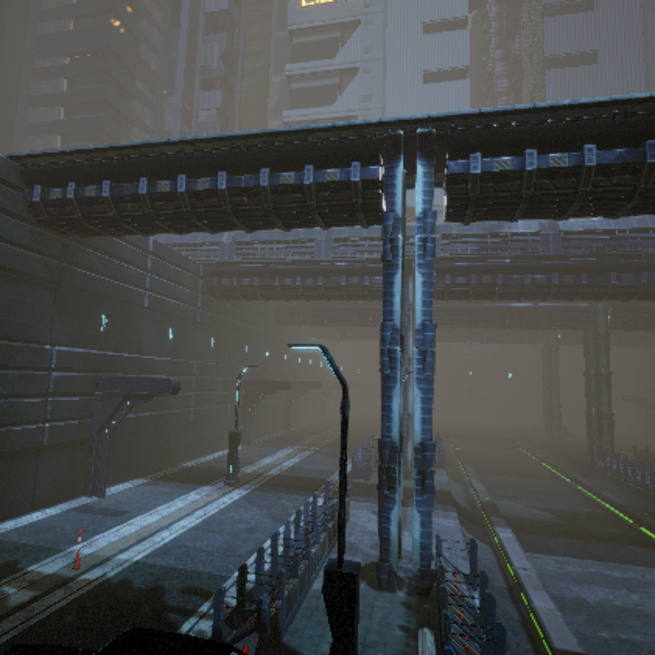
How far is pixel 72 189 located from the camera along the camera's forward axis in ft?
50.9

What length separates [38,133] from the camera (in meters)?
44.5

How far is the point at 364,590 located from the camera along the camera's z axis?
1272 centimetres

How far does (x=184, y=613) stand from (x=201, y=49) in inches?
2356

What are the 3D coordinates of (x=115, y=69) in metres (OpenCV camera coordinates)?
(-20.21, -24.56, 44.83)

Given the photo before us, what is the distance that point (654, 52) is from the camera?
51793 mm

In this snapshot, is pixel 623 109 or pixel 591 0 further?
pixel 591 0

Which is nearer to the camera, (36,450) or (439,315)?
(36,450)

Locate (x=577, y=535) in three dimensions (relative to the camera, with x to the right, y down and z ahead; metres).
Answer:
(10.72, 9.00, 22.99)

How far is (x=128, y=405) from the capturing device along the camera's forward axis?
2000 centimetres

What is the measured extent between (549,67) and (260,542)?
5704 centimetres

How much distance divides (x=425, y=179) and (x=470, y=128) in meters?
1.72

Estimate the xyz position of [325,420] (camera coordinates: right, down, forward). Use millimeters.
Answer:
(-552, 11842, 64492)

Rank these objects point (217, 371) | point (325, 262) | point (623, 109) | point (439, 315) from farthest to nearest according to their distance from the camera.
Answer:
point (439, 315) → point (217, 371) → point (325, 262) → point (623, 109)

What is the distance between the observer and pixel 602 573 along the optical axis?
60.7 ft

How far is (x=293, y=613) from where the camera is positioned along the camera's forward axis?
1085 centimetres

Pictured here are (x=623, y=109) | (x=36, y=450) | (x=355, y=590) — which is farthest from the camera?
(x=36, y=450)

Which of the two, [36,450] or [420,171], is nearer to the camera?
[420,171]

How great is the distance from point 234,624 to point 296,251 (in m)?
21.6

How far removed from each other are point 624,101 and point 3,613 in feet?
59.5

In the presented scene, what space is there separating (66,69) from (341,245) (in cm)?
3609

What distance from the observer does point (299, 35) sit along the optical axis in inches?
2360

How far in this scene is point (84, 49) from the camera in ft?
146
